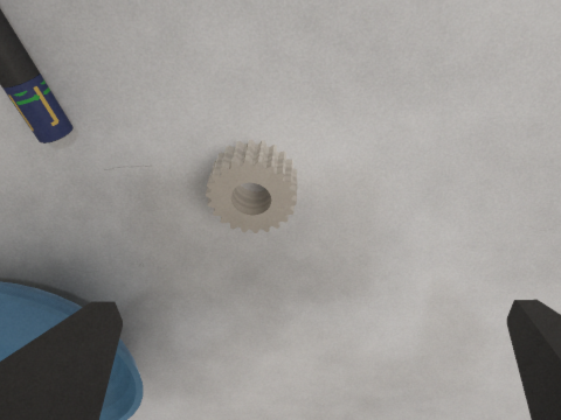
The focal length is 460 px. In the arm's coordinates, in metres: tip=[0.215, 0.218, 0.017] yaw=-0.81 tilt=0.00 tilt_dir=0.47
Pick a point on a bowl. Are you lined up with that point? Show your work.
Bowl: at (13, 327)
Where the gripper would land: (314, 170)
Gap right in the image ≈ -0.131 m
Gap up in the image ≈ -0.078 m
Image right, in the arm's axes = (cos(yaw), sin(yaw)) = (cos(-0.81), sin(-0.81)) = (0.689, -0.724)
Image up, in the arm's axes = (-sin(yaw), cos(yaw)) = (0.724, 0.689)
Move = gap right * image right + gap up * image up = -0.131 * (0.689, -0.724) + (-0.078) * (0.724, 0.689) = (-0.147, 0.041) m
New position = tip + move = (0.215, 0.218) + (-0.147, 0.041) = (0.068, 0.259) m
Length of the move = sqrt((-0.147)^2 + 0.041^2) = 0.153 m
Lined up (within 0.02 m)? 0.153 >= 0.02, so no
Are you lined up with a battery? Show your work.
Battery: at (12, 67)
Where the gripper would land: (314, 170)
Gap right in the image ≈ -0.082 m
Gap up in the image ≈ 0.039 m
Image right, in the arm's axes = (cos(yaw), sin(yaw)) = (cos(-0.81), sin(-0.81)) = (0.689, -0.724)
Image up, in the arm's axes = (-sin(yaw), cos(yaw)) = (0.724, 0.689)
Move = gap right * image right + gap up * image up = -0.082 * (0.689, -0.724) + 0.039 * (0.724, 0.689) = (-0.028, 0.086) m
New position = tip + move = (0.215, 0.218) + (-0.028, 0.086) = (0.187, 0.304) m
Length of the move = sqrt((-0.028)^2 + 0.086^2) = 0.090 m
Lined up (within 0.02 m)? 0.090 >= 0.02, so no
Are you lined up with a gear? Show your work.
Gear: at (246, 201)
Where the gripper would land: (314, 170)
Gap right in the image ≈ -0.024 m
Gap up in the image ≈ -0.008 m
Image right, in the arm's axes = (cos(yaw), sin(yaw)) = (cos(-0.81), sin(-0.81)) = (0.689, -0.724)
Image up, in the arm's axes = (-sin(yaw), cos(yaw)) = (0.724, 0.689)
Move = gap right * image right + gap up * image up = -0.024 * (0.689, -0.724) + (-0.008) * (0.724, 0.689) = (-0.022, 0.012) m
New position = tip + move = (0.215, 0.218) + (-0.022, 0.012) = (0.193, 0.230) m
Length of the move = sqrt((-0.022)^2 + 0.012^2) = 0.025 m
Lined up (within 0.02 m)? 0.025 >= 0.02, so no
